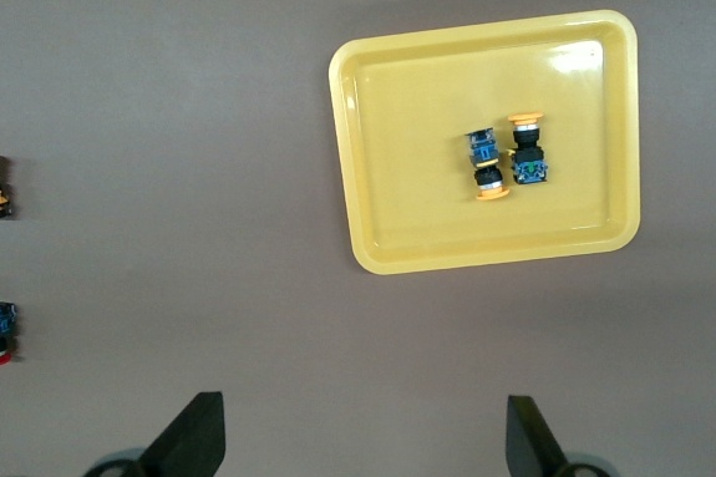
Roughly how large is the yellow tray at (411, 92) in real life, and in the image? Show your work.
True span ≈ 33.4 cm
Opposite edges: (340, 159), (638, 126)
Apparent span = √((638 − 340)² + (159 − 126)²) = 300 px
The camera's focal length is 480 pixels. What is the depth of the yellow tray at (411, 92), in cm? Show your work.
Distance = focal length × true span ÷ apparent span = 480 × 33.4 ÷ 300 = 53.4 cm
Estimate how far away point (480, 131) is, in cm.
52.9
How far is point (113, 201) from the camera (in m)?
0.588
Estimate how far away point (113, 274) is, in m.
0.607
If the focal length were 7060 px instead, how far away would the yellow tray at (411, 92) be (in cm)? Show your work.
Distance = focal length × true span ÷ apparent span = 7060 × 33.4 ÷ 300 = 786.0 cm
